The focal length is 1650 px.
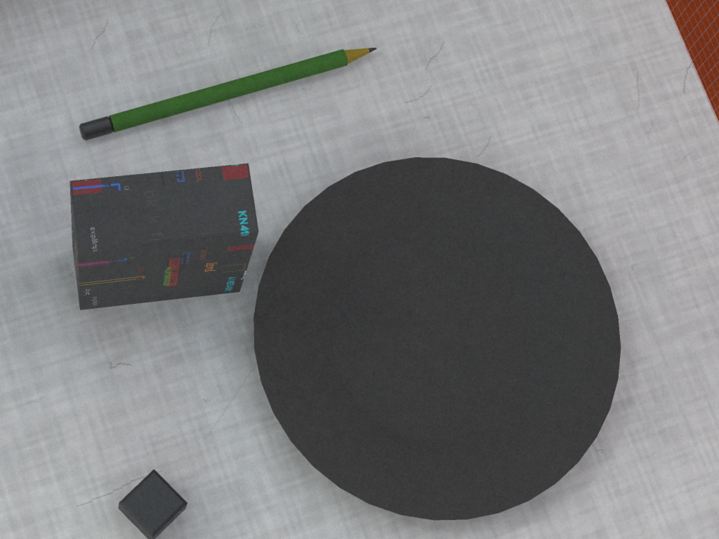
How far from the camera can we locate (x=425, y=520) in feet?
2.423

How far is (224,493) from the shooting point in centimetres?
72.8

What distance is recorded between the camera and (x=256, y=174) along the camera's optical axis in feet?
2.534

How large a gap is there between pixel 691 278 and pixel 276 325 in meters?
0.205

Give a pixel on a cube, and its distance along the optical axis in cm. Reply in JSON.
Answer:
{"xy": [152, 505], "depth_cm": 70.1}

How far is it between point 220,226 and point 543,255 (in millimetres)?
178

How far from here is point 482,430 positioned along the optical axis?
2.461ft

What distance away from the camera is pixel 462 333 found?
76.2cm

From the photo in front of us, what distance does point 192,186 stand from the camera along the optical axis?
66.8 centimetres

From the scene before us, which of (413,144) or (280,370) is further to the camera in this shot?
(413,144)

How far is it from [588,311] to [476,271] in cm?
5.5

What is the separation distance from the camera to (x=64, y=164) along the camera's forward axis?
29.89 inches

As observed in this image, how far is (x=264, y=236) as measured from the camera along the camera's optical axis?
0.764 m

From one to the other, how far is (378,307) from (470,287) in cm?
4.5

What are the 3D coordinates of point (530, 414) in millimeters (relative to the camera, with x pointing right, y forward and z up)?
(78, 752, -66)

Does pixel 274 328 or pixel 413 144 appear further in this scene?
pixel 413 144

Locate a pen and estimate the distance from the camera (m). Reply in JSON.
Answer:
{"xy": [219, 92], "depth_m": 0.772}

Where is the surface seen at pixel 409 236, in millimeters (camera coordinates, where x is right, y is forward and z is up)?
(23, 770, 15)
